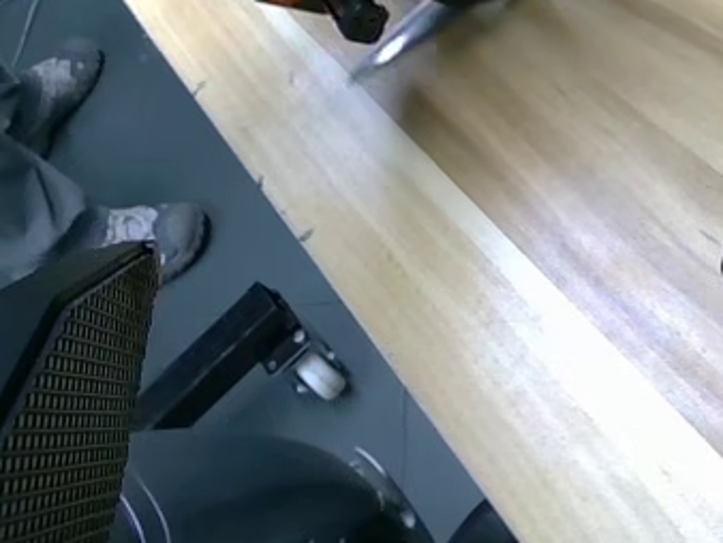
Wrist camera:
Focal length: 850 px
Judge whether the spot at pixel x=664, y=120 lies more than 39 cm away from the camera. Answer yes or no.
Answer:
No.
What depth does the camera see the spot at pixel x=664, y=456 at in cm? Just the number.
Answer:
23.0
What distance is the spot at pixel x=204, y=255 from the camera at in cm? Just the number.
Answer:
125.5
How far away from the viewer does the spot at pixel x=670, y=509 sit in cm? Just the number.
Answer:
22.5
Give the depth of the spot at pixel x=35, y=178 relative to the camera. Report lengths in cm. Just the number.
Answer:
117.6
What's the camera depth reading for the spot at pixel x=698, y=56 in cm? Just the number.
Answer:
26.3
